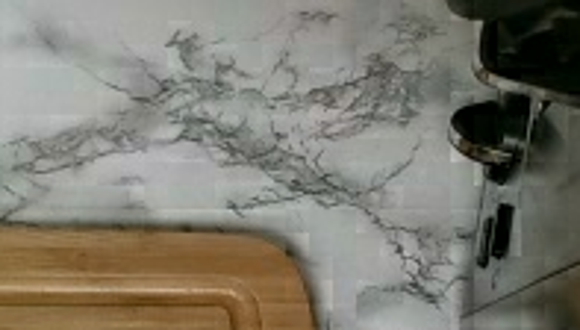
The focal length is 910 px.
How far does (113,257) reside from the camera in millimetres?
289

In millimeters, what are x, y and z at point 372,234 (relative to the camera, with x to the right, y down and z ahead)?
(29, 24, 314)

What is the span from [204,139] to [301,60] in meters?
0.046

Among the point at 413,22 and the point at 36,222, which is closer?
the point at 36,222

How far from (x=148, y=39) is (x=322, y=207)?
86 millimetres

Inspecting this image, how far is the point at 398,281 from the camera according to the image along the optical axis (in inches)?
12.19

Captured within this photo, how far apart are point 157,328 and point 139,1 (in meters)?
0.121

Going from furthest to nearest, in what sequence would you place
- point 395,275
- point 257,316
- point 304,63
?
point 304,63
point 395,275
point 257,316

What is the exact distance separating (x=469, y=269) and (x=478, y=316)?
53mm

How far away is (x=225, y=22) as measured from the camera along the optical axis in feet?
1.099

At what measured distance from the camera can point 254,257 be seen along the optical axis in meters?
0.292

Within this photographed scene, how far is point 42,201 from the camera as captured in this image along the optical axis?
0.313 meters

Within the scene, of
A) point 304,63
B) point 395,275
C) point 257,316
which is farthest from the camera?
point 304,63

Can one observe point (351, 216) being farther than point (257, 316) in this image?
Yes

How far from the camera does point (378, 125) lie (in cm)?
32.6

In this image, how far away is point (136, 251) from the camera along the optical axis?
0.954 ft

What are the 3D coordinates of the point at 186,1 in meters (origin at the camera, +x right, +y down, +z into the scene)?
(-0.037, -0.059, 0.336)

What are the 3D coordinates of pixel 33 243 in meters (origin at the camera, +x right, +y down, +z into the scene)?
(-0.078, 0.024, 0.290)

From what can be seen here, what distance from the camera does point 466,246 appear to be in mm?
315

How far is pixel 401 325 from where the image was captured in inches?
12.01

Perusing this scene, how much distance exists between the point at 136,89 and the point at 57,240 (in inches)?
2.50

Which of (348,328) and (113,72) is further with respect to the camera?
(113,72)

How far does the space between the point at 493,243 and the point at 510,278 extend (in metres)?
0.024
